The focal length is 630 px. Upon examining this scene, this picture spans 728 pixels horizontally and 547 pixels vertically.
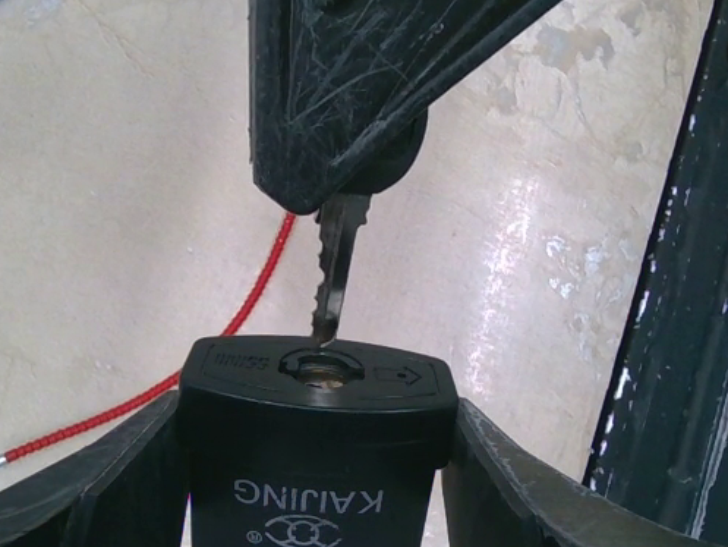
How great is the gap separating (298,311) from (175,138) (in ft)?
0.368

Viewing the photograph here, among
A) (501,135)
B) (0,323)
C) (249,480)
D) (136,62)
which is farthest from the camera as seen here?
(501,135)

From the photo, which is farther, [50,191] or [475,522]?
[50,191]

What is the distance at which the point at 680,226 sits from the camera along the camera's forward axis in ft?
1.192

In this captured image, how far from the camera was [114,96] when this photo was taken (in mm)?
333

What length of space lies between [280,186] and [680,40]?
1.184ft

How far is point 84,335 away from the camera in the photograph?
31.4cm

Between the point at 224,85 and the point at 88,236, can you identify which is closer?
the point at 88,236

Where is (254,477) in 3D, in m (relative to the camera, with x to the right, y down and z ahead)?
(-0.022, 0.041, 0.124)

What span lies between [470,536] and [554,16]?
0.347 m

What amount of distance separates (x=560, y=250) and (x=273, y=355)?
25.9 centimetres

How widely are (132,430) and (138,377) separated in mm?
217

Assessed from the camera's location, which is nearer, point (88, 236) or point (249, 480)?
point (249, 480)

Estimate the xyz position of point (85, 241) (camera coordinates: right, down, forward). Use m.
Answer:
(-0.143, -0.016, 0.320)

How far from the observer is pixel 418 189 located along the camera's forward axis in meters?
0.349

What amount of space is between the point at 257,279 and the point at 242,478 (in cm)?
21.1

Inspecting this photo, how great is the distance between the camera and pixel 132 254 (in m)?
0.323

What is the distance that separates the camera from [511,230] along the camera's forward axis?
1.157 ft

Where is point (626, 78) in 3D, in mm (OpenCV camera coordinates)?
(153, -114, 375)

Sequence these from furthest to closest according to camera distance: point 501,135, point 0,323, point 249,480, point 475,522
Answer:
1. point 501,135
2. point 0,323
3. point 249,480
4. point 475,522

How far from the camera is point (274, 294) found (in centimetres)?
33.0

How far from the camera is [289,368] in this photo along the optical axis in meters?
0.127

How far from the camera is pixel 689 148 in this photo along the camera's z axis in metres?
0.371
